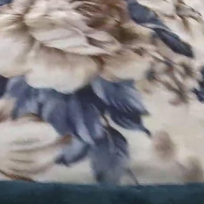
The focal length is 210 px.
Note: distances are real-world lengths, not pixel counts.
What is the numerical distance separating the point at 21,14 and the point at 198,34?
23.3 centimetres

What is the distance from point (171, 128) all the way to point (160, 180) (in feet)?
0.17

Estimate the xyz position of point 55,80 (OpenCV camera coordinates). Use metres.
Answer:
(-0.044, -0.021, 0.201)

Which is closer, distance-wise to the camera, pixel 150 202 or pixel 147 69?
pixel 150 202

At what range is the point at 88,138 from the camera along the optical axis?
17.9cm

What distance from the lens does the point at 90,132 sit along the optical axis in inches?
7.15

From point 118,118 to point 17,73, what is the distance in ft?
0.35

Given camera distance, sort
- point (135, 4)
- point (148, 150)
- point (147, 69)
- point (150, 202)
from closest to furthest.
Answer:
point (150, 202)
point (148, 150)
point (147, 69)
point (135, 4)

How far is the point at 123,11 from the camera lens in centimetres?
26.4

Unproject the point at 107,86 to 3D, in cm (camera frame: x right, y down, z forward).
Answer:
(0.5, -1.5, 20.6)

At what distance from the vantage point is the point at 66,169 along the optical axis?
16.5cm

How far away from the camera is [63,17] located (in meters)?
0.24

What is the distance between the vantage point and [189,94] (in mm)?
219

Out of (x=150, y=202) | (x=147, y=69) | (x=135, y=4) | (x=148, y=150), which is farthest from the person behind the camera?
(x=135, y=4)

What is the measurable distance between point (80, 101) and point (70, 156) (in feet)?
0.17

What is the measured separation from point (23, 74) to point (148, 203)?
164 millimetres

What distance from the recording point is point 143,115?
0.650 ft

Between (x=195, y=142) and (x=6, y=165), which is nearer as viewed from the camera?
(x=6, y=165)

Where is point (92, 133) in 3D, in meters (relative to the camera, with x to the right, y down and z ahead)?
(-0.008, 0.027, 0.182)

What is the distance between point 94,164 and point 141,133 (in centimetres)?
5.2

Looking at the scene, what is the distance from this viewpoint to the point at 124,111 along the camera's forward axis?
19.6cm

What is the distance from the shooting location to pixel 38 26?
0.23 metres

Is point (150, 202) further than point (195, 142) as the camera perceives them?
No
